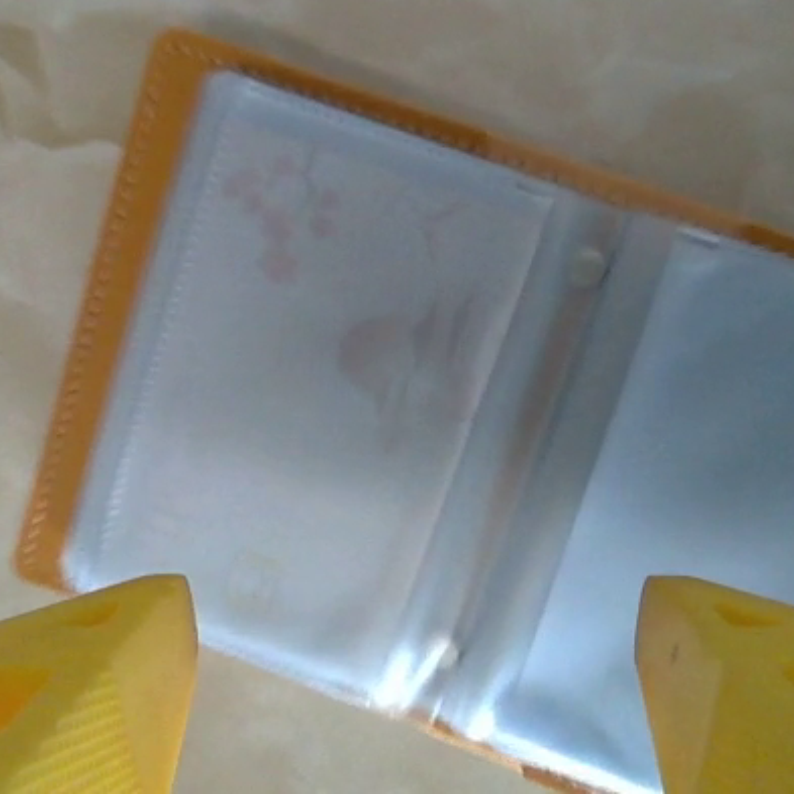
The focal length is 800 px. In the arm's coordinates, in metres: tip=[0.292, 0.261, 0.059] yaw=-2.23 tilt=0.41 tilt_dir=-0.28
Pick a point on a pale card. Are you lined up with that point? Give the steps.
Pale card: at (322, 411)
Going straight down, the gripper lands at: (452, 513)
Gap right in the picture ≈ -0.021 m
Gap up in the picture ≈ 0.018 m
Picture right, in the arm's axes = (cos(yaw), sin(yaw)) = (cos(-2.23), sin(-2.23)) = (-0.612, -0.790)
Picture up, in the arm's axes = (-sin(yaw), cos(yaw)) = (0.790, -0.612)
Move = gap right · picture right + gap up · picture up = -0.021 · (-0.612, -0.790) + 0.018 · (0.790, -0.612) = (0.027, 0.006) m
Target = tip + move = (0.292, 0.261) + (0.027, 0.006) = (0.319, 0.267) m
Distance to move = √(0.027² + 0.006²) = 0.028 m
Lined up (within 0.02 m)? 0.028 ≥ 0.02, so no
